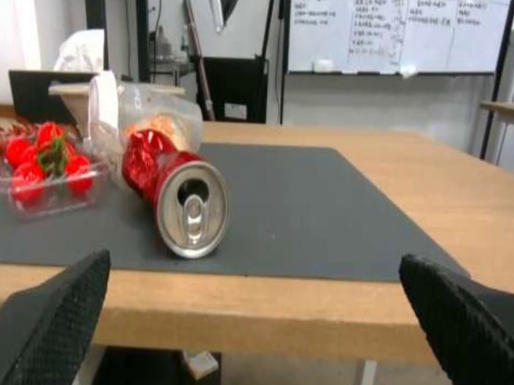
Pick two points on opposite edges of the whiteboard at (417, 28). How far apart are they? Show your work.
Real size ≈ 143.6 cm
Edge pixels: (288, 28), (504, 28)
Size in the image = 504 - 288 = 216 px
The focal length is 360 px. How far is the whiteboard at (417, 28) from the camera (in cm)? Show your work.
Depth = focal length * real size / size in the image = 360 * 143.6 / 216 = 239.3 cm
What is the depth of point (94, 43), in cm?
72.7
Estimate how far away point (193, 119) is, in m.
0.50
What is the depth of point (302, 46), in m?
2.39
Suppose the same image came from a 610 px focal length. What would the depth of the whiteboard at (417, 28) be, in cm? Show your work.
Depth = focal length * real size / size in the image = 610 * 143.6 / 216 = 405.5 cm
